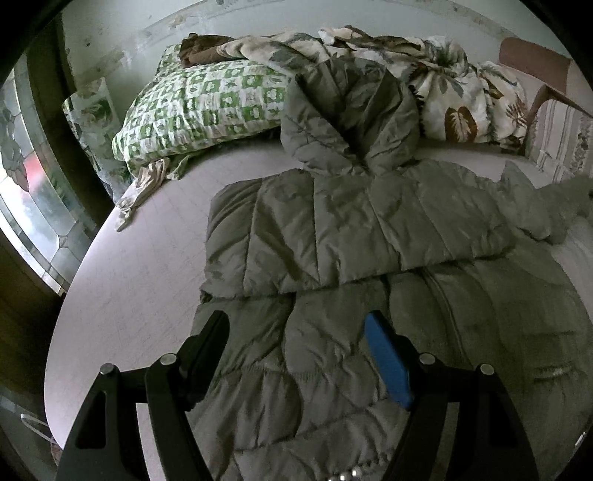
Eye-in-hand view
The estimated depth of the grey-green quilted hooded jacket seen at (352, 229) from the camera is 0.23 m.
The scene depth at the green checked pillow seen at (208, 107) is 0.39 m.
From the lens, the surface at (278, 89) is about 0.38 m away.
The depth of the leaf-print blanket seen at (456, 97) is 0.39 m.
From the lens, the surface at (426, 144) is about 0.49 m away.
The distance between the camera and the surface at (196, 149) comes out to 0.49 m.
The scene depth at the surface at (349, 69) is 0.33 m.
